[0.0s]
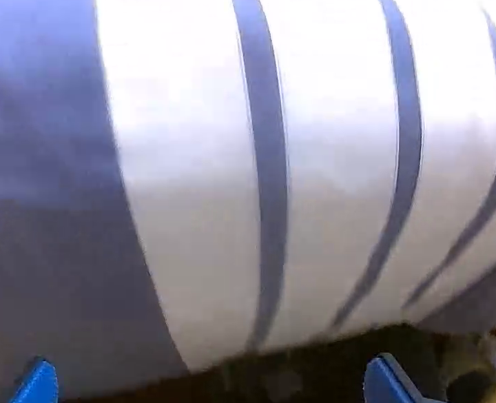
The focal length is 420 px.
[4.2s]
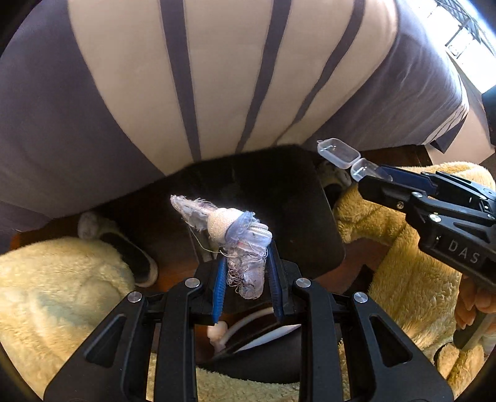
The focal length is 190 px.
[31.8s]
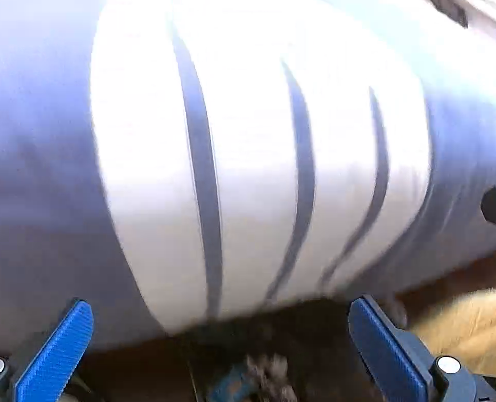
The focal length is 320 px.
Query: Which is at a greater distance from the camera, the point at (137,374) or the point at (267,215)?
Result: point at (137,374)
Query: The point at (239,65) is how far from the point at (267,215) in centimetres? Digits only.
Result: 8.1
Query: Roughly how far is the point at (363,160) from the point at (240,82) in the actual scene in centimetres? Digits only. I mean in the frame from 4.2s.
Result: 11.4
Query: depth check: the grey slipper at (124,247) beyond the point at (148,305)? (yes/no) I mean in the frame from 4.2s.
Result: yes
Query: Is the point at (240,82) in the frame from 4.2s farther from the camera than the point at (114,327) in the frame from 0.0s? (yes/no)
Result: no
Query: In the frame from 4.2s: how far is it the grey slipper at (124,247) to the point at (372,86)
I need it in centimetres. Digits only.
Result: 46.0
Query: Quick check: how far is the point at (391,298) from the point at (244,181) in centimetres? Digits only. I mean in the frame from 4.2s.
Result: 27.2
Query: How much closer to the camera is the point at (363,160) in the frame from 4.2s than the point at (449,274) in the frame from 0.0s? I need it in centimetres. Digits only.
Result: 9.0
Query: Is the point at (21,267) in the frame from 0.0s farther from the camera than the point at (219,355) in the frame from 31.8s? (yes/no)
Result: no
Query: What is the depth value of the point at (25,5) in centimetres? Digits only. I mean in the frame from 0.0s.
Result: 11.8
